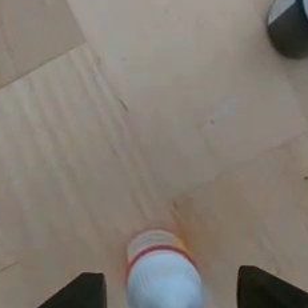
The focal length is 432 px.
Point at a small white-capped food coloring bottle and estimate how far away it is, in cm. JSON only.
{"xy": [161, 284], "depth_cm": 9.3}
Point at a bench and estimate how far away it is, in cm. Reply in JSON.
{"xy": [36, 125], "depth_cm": 12.3}
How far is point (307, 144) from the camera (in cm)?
12.4
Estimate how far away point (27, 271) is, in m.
0.127
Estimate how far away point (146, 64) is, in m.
0.121
